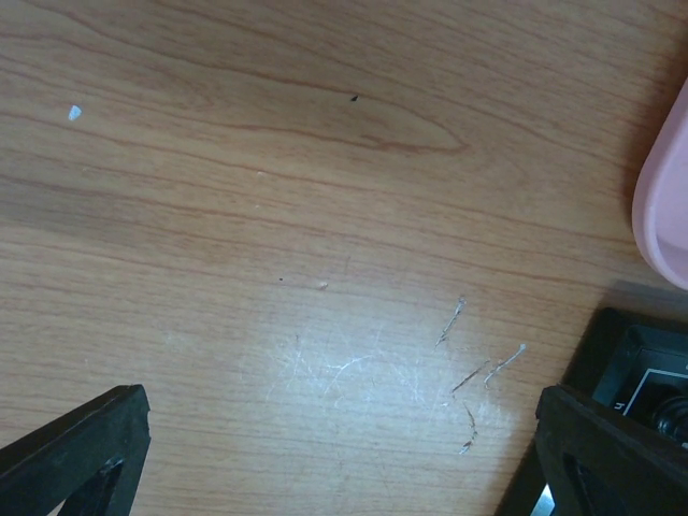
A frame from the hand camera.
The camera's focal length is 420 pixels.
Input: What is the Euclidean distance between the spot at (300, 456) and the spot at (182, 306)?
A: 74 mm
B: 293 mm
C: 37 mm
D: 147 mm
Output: A
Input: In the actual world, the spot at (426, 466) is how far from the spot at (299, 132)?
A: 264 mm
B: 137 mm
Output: B
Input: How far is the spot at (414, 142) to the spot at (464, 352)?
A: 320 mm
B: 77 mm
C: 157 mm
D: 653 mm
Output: B
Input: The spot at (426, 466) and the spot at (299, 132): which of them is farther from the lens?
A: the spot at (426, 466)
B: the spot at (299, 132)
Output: A
